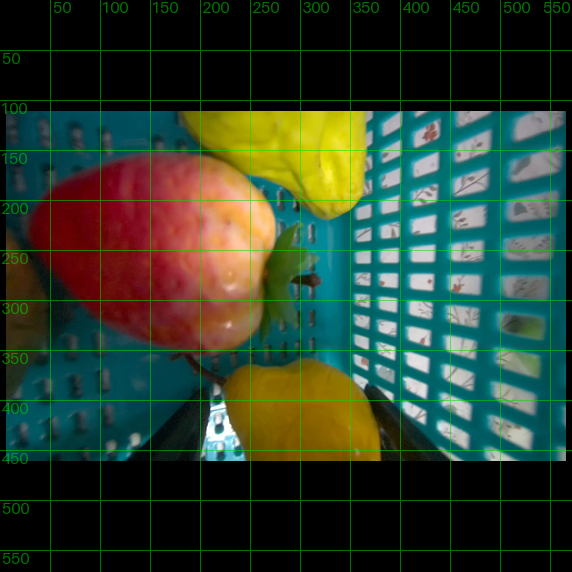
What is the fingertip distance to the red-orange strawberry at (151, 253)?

About 0.082 metres straight-line.

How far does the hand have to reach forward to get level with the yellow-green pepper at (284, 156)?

0.012 metres or so.

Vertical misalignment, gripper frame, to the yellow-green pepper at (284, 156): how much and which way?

A correction of 0.094 metres up.

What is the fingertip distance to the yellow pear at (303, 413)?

approx 0.032 metres

